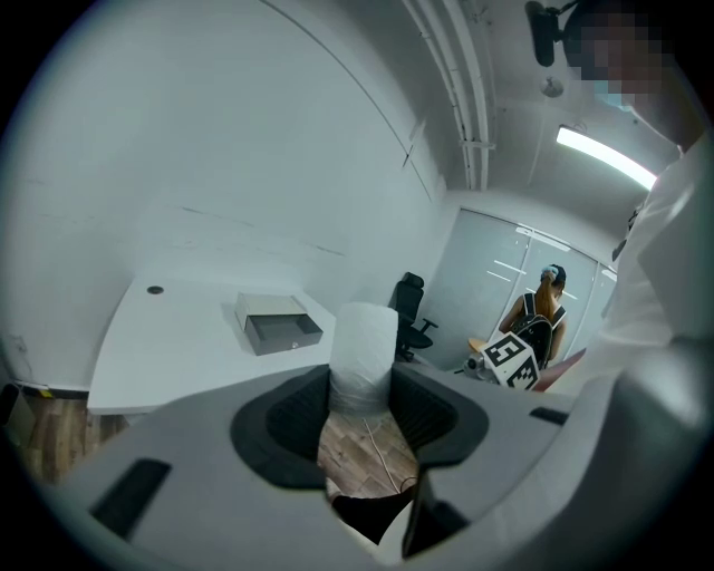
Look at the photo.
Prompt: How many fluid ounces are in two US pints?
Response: Two US pints contain 32 US fluid ounces.

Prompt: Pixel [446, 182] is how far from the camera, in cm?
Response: 214.2 centimetres

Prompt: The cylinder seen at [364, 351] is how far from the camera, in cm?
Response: 9.1 centimetres

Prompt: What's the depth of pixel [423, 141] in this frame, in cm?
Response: 131.5 centimetres

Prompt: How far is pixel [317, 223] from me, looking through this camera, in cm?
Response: 91.0 centimetres

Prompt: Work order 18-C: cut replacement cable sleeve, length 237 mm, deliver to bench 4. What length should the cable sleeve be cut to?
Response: 237 mm

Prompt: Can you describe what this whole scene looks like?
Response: This is a wide fisheye view of a plain room with white walls, a wood-look floor and frosted glass panels at the back. A white table stands on the left, and a gripper in the foreground has a whitish, rounded object between its dark jaws. Someone in white is close by on the right, and another person with a backpack is farther back.

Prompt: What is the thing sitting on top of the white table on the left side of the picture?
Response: It is a grey and white box with an open compartment at the front.

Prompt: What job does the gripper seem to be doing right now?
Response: It seems to be holding a whitish, rounded object, perhaps to move it somewhere.

